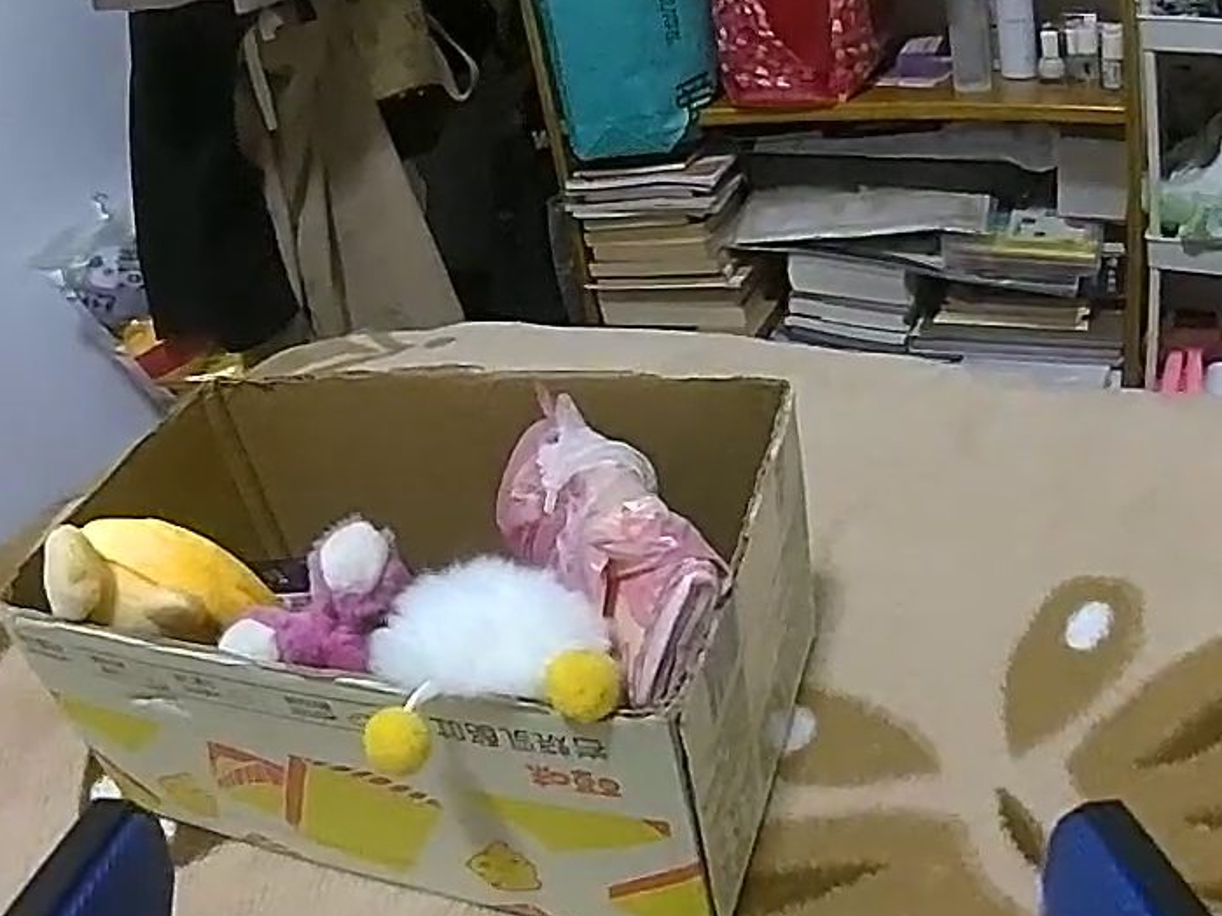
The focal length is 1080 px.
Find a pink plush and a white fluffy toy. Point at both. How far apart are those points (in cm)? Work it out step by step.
Pink plush: pixel (354, 563), depth ~ 29.4 cm
White fluffy toy: pixel (481, 626), depth ~ 24.9 cm
Difference across the image ~ 4.3 cm
Depth difference = 29.4 - 24.9 = 4.5 cm
Total distance = sqrt(difference across the image**2 + depth difference**2) = sqrt(4.3**2 + 4.5**2) = 6.2 cm
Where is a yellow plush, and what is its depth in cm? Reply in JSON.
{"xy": [151, 579], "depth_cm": 30.3}
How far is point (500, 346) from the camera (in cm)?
69.9
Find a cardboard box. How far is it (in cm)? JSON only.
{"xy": [626, 824], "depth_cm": 26.7}
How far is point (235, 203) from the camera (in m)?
1.193
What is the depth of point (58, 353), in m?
1.307
